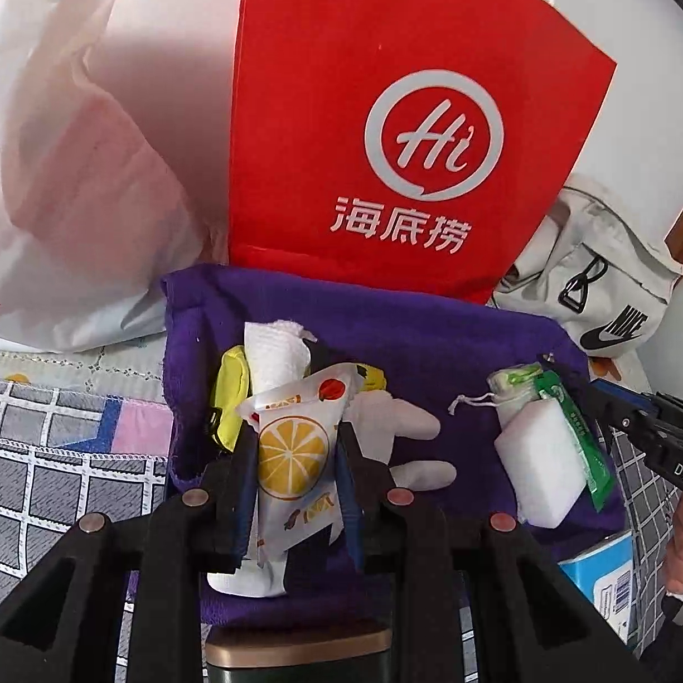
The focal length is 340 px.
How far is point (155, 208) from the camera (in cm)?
17.4
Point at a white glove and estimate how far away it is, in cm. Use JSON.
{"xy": [405, 421], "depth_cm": 18.3}
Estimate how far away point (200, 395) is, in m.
0.178
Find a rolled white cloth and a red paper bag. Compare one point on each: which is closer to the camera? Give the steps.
Rolled white cloth: pixel (276, 357), depth ≈ 18.8 cm
Red paper bag: pixel (402, 126), depth ≈ 14.9 cm
Compare the depths: 14.9 < 18.8
Closer to the camera: red paper bag
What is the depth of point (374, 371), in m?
0.217
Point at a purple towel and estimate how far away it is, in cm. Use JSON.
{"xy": [418, 349], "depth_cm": 25.5}
